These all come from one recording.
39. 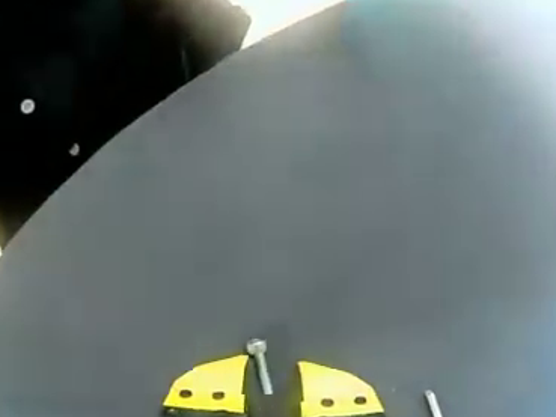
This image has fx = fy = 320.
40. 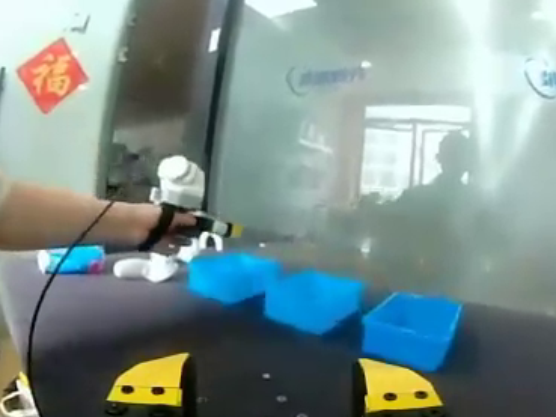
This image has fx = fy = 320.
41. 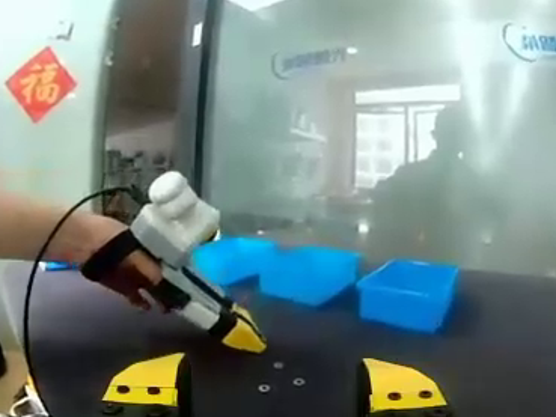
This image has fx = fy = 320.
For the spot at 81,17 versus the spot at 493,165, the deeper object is the spot at 81,17.
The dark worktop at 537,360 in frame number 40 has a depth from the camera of 31.4cm.
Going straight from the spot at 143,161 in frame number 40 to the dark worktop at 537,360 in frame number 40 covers 163.6cm.
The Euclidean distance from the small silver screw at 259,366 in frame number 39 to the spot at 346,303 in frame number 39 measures 4.5cm.
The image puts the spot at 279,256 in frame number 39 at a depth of 13.4cm.
